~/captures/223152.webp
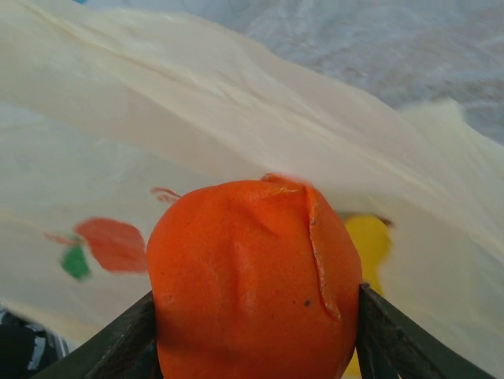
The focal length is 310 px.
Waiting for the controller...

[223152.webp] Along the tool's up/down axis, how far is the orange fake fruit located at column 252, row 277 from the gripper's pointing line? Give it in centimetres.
up 2.0 cm
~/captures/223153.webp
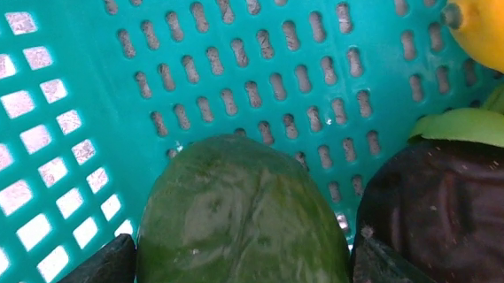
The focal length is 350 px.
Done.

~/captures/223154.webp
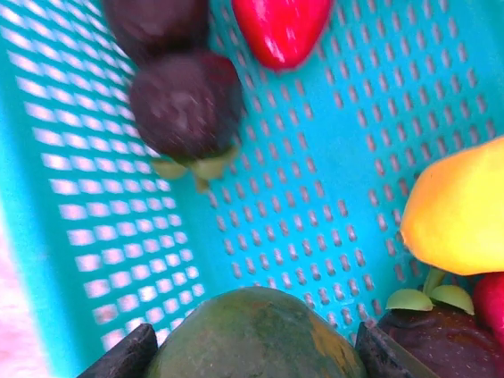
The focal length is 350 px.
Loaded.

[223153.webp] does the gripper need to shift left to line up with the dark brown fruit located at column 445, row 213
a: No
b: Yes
a: No
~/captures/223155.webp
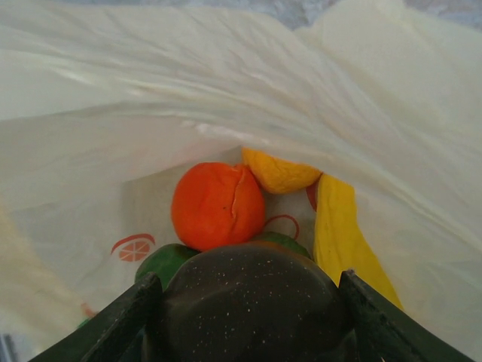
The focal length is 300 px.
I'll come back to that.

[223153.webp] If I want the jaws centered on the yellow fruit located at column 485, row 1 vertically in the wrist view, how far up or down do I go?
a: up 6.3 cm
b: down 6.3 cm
a: up 6.3 cm
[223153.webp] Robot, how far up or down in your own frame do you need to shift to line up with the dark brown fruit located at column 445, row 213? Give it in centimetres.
up 1.6 cm
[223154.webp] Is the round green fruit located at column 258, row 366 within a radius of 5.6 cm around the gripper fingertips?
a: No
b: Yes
b: Yes
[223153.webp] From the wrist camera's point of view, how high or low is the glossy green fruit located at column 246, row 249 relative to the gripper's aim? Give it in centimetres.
up 1.0 cm
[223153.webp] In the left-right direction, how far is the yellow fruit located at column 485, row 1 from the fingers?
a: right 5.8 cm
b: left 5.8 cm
a: right 5.8 cm
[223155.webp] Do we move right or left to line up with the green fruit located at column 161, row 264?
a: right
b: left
b: left
